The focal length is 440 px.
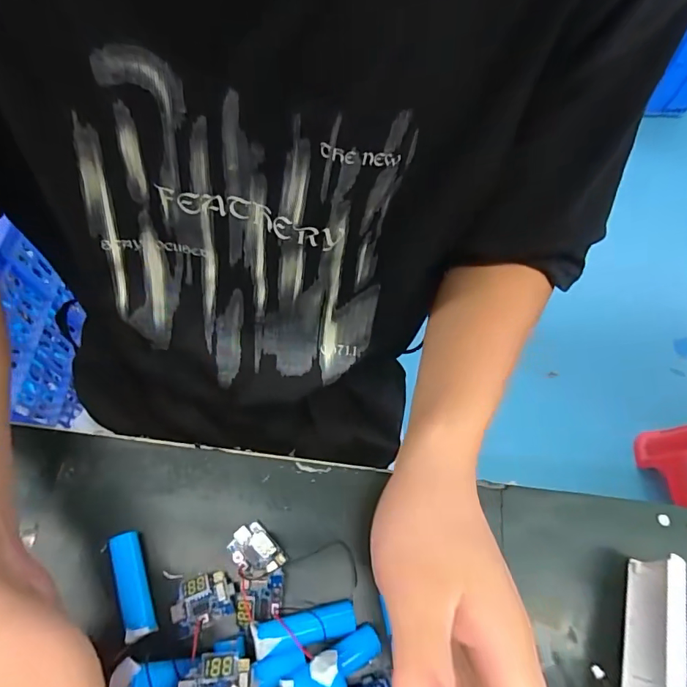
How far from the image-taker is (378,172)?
22.2 cm

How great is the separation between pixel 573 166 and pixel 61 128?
265 mm

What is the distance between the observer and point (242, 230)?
10.46 inches

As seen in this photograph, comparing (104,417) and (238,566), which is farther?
(104,417)

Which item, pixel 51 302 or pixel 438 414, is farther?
pixel 51 302

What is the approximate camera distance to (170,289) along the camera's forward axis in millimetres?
296

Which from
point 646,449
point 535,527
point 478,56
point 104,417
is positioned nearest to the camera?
point 478,56

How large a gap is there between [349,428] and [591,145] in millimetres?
288

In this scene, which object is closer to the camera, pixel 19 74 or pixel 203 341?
pixel 19 74

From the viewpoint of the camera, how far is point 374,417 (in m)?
0.44

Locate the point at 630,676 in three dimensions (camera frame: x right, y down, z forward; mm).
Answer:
(141, 164, 218)

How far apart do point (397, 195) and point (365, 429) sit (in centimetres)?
25.2

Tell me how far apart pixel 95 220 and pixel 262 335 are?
129mm

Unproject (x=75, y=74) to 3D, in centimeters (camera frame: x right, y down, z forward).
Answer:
(-11.9, -12.0, 19.8)

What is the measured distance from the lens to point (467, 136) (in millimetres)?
210

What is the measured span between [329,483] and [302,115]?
19.7 centimetres

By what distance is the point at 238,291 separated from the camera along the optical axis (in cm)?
30.2

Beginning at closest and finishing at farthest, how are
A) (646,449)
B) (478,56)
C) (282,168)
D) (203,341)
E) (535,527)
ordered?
(478,56)
(282,168)
(535,527)
(203,341)
(646,449)

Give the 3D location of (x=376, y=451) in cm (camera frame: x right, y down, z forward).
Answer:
(3.2, 10.6, 43.7)

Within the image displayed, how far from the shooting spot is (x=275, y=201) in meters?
0.24

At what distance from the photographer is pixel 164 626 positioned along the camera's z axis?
0.23 metres

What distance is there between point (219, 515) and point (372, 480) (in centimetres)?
9.1

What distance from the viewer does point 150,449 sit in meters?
0.27
